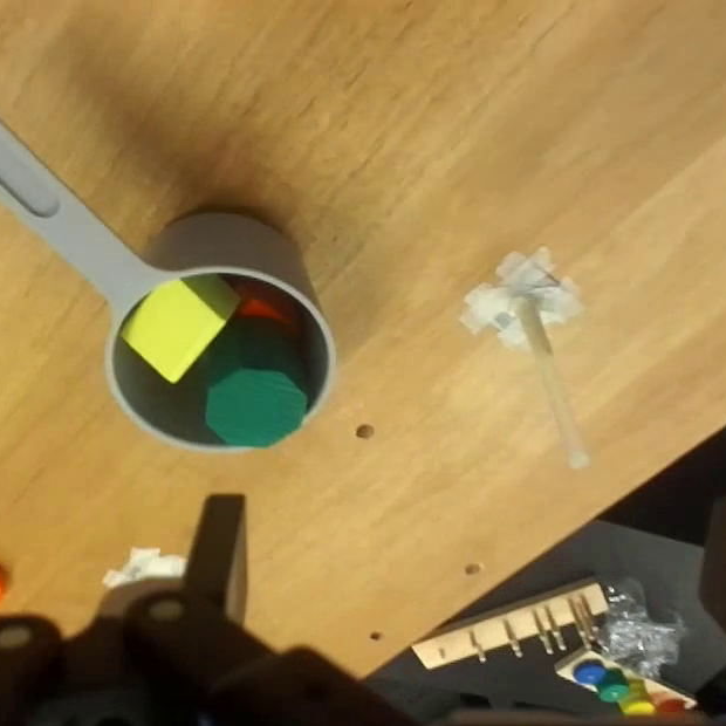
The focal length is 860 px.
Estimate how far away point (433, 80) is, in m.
0.320
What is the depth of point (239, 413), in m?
0.320
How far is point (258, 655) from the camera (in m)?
0.101
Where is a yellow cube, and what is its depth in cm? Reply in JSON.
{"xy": [177, 320], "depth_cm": 31.7}
